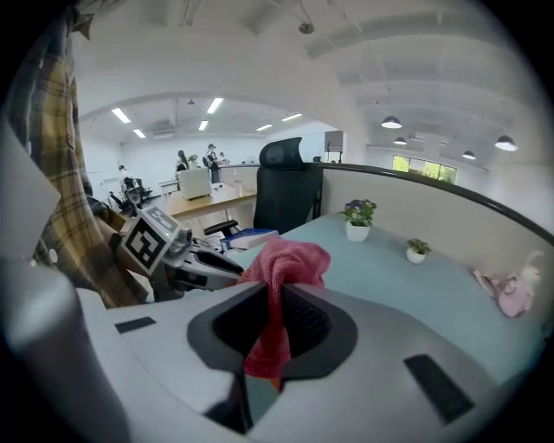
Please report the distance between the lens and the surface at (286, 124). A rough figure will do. 4.7 meters.
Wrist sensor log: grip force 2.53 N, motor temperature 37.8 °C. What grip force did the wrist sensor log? 2.53 N
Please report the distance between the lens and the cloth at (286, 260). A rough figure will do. 0.1 meters.
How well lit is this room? Brightly lit
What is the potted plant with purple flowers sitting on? It is sitting on the pale blue-green desk.
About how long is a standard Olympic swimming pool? 50 metres
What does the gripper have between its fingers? A reddish-pink cloth
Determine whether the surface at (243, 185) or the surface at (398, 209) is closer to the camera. The surface at (398, 209).
